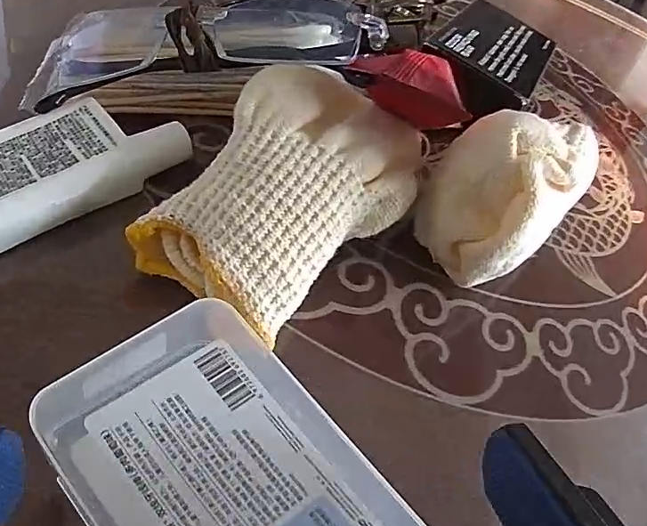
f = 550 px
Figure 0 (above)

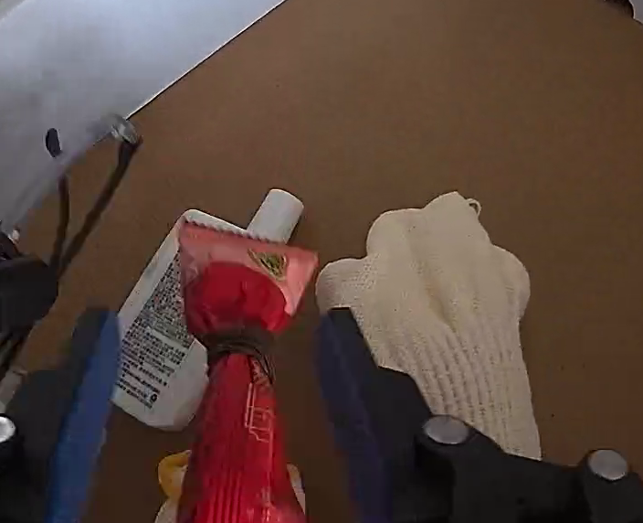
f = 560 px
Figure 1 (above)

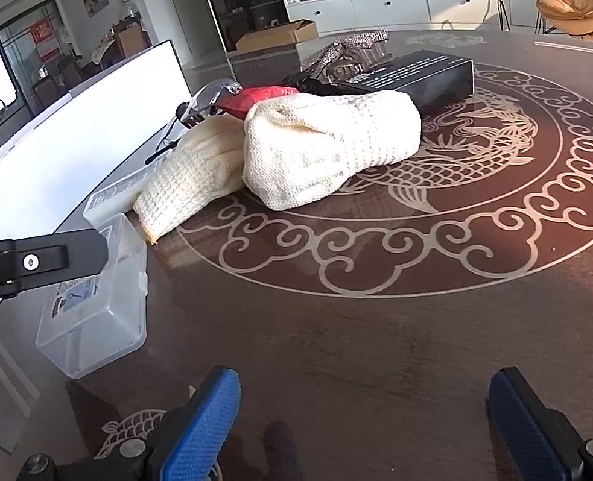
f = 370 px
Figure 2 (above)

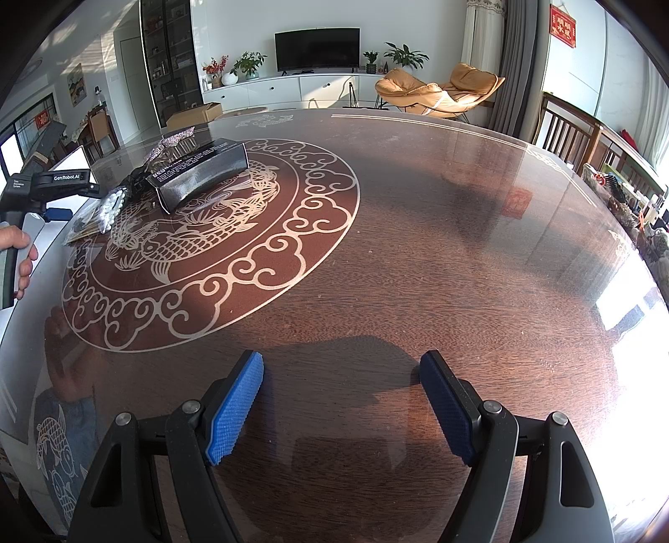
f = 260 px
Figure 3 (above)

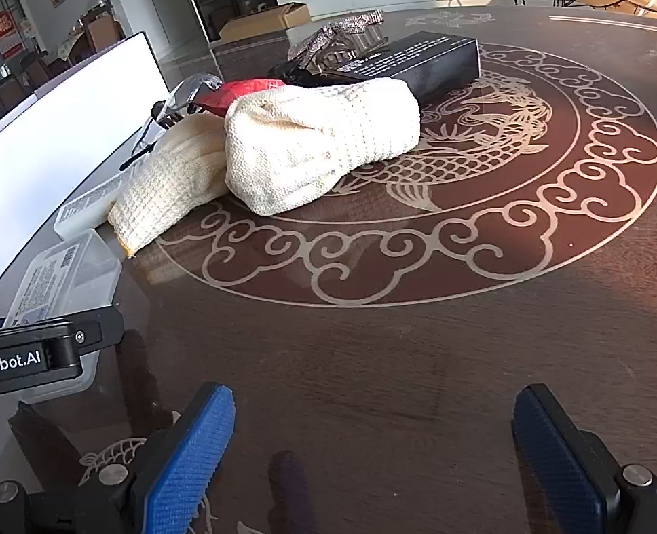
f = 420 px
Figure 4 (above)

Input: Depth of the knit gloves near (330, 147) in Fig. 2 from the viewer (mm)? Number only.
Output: 188
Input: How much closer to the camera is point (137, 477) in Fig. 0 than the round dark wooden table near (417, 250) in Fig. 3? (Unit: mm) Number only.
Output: 68
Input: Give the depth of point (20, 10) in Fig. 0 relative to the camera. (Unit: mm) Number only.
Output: 245
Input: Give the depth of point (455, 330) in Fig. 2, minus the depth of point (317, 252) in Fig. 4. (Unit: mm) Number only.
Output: -61
